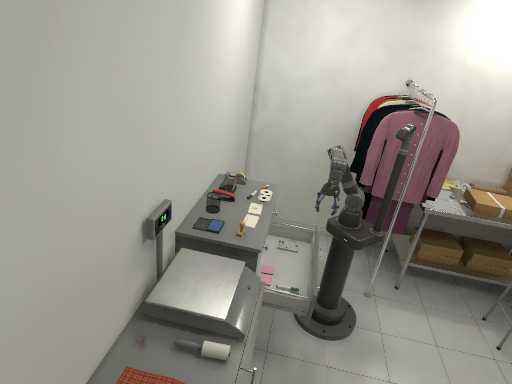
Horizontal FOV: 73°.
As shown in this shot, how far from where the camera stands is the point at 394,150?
8.132 feet

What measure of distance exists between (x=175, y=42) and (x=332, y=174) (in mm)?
937

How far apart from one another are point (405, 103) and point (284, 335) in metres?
2.007

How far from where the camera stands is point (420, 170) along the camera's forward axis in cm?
250.3

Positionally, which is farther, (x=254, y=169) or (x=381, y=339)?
(x=254, y=169)

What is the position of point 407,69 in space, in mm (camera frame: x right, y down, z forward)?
(1263, -1021, 2861)

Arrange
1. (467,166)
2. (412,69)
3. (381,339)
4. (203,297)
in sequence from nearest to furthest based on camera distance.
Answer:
(203,297), (381,339), (412,69), (467,166)

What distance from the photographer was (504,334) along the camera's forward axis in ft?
8.841

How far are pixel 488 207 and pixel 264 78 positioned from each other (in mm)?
2104

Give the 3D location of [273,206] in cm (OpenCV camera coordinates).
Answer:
(10.7, 8.9, 210.3)

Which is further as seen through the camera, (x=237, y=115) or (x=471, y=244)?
(x=471, y=244)

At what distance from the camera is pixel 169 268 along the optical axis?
1.549m

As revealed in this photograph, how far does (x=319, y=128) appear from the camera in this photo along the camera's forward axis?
320.1cm

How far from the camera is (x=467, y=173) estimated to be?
10.241ft

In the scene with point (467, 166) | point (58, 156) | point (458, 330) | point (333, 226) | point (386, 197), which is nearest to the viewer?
point (58, 156)

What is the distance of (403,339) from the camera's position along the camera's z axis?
2523 millimetres

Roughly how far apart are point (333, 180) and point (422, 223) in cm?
138.2

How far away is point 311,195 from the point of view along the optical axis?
3.501 metres

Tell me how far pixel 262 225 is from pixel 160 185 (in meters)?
0.660

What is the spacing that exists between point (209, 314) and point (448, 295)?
257.3cm

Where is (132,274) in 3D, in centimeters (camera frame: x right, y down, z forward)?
(-48.3, 32.3, 134.2)

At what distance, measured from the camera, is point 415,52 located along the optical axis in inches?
110.17

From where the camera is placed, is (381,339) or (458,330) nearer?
(381,339)
